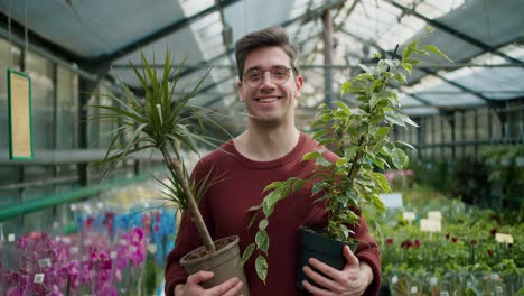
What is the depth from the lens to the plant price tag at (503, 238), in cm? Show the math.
Edge pixels: (495, 237), (513, 239)
Physical size across the view: about 9.3 cm
Size in pixels = sqrt((513 - 495)^2 + (239 - 237)^2) = 18 px
Focal length: about 490 px
Depth = focal length * physical size / size in pixels = 490 * 9.3 / 18 = 253.2 cm
